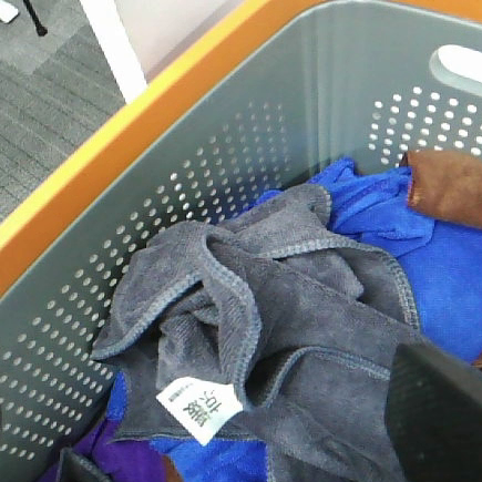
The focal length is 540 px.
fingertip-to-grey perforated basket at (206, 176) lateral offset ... 1 cm right.
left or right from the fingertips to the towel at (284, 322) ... Right.
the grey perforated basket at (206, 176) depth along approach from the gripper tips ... 21 cm.
